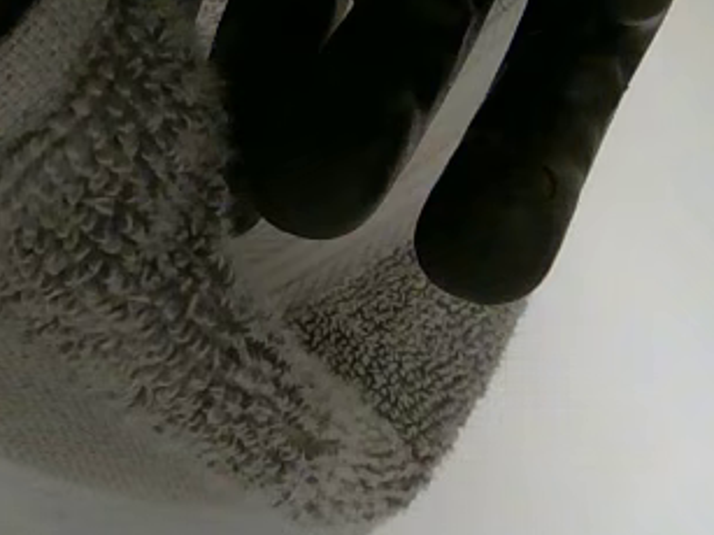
Q1. I want the one farther from the camera, point 701,38 or point 647,519. Tell me briefly.
A1. point 701,38

Q2. I want the one farther from the camera, point 631,182 or point 526,317. Tell me briefly.
A2. point 631,182

Q3. I want the one farther from the camera, point 691,384 or point 559,396. Tell me briefly.
A3. point 691,384

